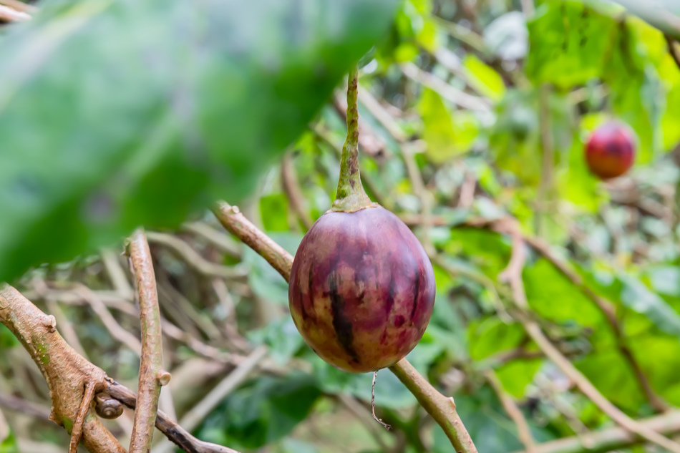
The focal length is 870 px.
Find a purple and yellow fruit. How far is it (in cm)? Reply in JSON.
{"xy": [361, 275], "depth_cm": 30.6}
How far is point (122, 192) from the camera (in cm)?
24.7
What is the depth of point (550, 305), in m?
0.585
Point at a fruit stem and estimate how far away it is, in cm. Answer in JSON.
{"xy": [351, 157], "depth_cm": 31.3}
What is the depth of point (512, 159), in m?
0.705
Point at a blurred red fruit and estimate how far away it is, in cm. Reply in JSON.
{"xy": [610, 150], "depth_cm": 73.8}
